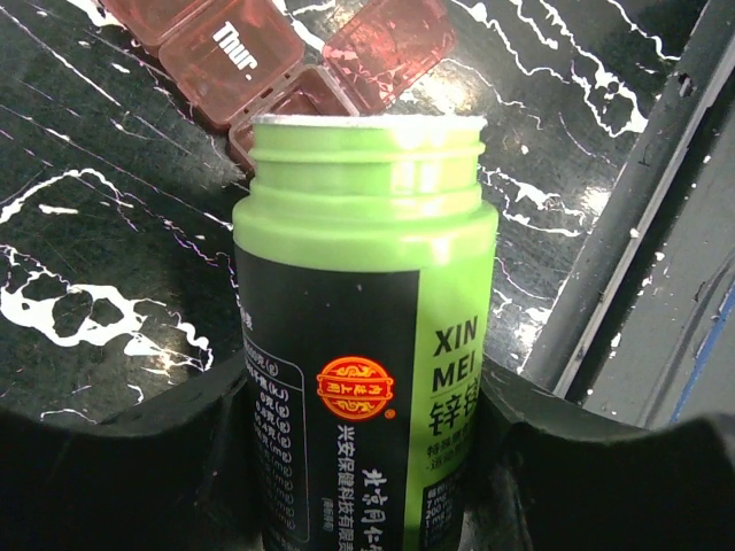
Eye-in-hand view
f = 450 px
Input: I need to know if the spot at pixel 208,289 is closer than 20 centimetres to the camera.
A. No
B. Yes
Output: B
Input: Looking at this photo, what's the depth of the spot at pixel 60,240?
A. 30.5 centimetres
B. 14.9 centimetres
Output: B
Input: Next: the spot at pixel 438,359 or the spot at pixel 30,392, which is closer to the camera?
A. the spot at pixel 438,359
B. the spot at pixel 30,392
Output: A
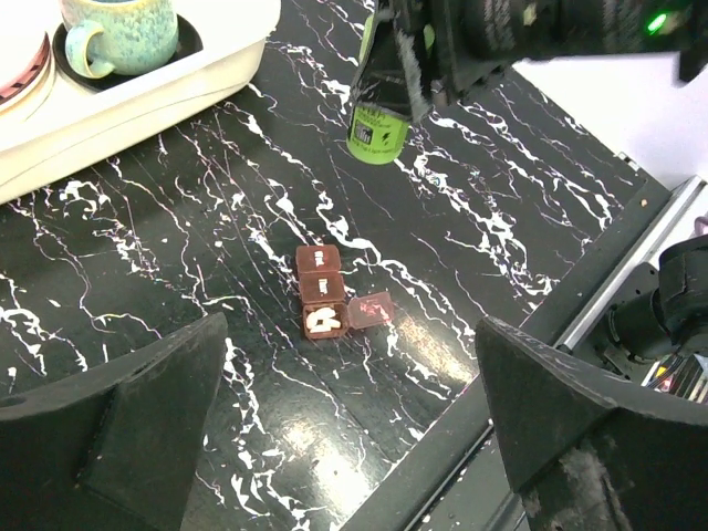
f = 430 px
Input: I need to know if the spot at pixel 602,74 is closer than 29 centimetres to the camera.
A. No
B. Yes
Output: A
Input: Looking at this photo, what's the depth of the spot at pixel 647,41?
A. 18.0 centimetres
B. 11.2 centimetres
Output: A
Input: Next: the spot at pixel 329,474 or the spot at pixel 32,478, which is closer to the camera?
A. the spot at pixel 32,478
B. the spot at pixel 329,474
Output: A
